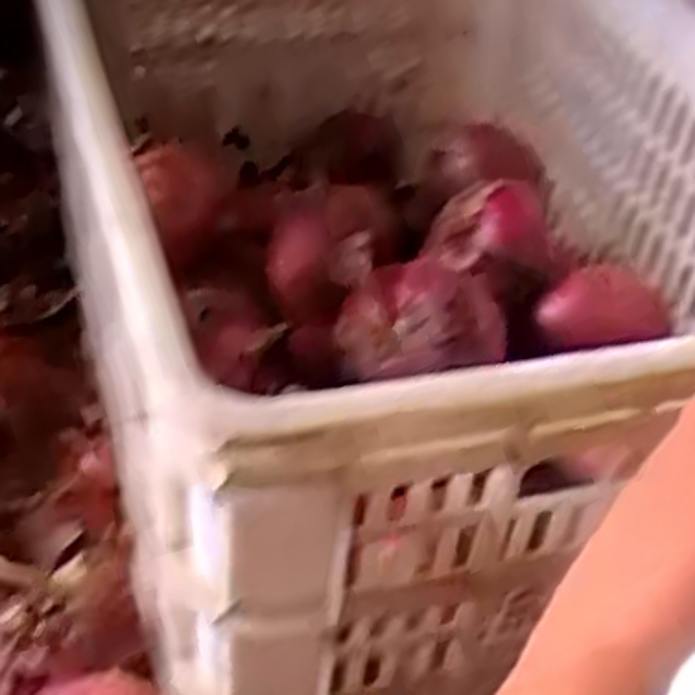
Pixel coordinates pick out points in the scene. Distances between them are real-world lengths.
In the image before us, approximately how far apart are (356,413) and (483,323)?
0.238m

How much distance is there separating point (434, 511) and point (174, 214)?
345 millimetres

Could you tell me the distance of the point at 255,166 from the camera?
2.795 feet

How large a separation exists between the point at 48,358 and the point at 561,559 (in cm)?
45.7

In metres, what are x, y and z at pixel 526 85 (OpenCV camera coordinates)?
(0.128, -0.187, 0.808)

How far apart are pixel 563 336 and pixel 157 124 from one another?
0.360m

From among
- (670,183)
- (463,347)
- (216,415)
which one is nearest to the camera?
(216,415)

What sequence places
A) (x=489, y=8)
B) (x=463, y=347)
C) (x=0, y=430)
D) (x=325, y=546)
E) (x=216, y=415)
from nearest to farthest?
(x=216, y=415), (x=325, y=546), (x=463, y=347), (x=0, y=430), (x=489, y=8)

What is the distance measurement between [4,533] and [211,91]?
369mm

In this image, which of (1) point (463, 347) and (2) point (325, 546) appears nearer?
(2) point (325, 546)

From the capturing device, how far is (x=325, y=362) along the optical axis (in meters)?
0.623

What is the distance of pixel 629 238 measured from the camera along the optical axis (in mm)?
701

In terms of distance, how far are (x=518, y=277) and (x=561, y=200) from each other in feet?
0.506

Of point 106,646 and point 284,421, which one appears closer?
point 284,421

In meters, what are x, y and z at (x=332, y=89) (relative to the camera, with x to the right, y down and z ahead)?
(-0.012, -0.204, 0.885)

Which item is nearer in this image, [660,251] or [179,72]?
[660,251]

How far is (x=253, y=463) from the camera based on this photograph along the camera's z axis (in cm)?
36.7

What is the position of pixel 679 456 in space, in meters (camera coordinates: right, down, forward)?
(0.090, 0.030, 0.300)

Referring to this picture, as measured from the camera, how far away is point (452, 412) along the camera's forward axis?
370 mm

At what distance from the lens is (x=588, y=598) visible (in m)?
0.288

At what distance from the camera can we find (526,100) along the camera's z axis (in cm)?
80.6

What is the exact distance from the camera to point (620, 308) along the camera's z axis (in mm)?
670

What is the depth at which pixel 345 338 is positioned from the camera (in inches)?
24.85
